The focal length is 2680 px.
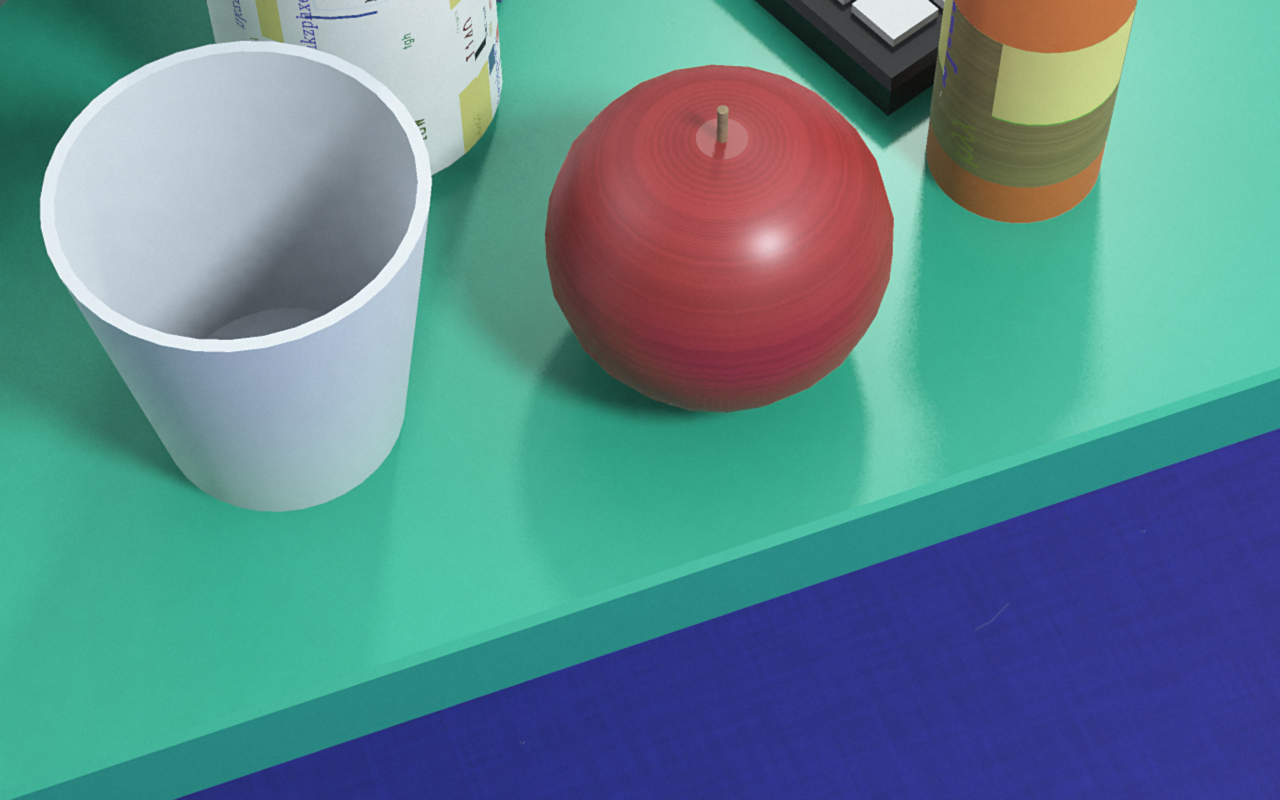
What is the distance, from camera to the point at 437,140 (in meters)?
0.679

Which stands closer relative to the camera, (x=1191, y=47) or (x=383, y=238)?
(x=383, y=238)

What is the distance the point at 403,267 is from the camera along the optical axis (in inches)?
22.61

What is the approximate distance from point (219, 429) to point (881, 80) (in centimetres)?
20.5

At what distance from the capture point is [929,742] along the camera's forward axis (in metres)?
1.314

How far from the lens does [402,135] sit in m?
0.595

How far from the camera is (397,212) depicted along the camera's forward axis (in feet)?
2.018

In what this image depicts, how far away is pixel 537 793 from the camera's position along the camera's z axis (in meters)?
1.301

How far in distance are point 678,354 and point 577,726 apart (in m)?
0.734

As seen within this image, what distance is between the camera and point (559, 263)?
621 mm

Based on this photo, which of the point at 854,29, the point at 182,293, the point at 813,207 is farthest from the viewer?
the point at 854,29

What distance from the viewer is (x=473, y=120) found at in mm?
686

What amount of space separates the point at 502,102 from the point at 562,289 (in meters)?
0.103

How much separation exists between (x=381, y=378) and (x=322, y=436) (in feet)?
0.063

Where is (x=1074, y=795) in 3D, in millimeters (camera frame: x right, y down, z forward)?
(210, 191, 1298)

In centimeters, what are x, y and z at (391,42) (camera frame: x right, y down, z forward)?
(-5.9, -8.5, 64.1)

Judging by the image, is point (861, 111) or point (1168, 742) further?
point (1168, 742)

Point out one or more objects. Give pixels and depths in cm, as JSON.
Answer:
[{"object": "cup", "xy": [249, 248], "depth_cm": 65.1}]
